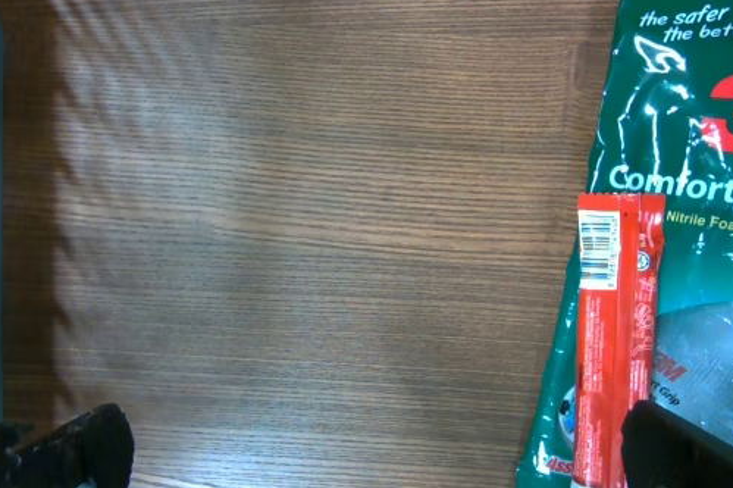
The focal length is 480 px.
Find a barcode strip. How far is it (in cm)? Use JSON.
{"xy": [600, 222], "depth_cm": 19.3}
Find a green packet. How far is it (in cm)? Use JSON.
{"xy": [723, 122], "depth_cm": 18.1}
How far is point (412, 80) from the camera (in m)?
0.21
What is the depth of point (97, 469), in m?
0.08
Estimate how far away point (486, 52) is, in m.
0.21
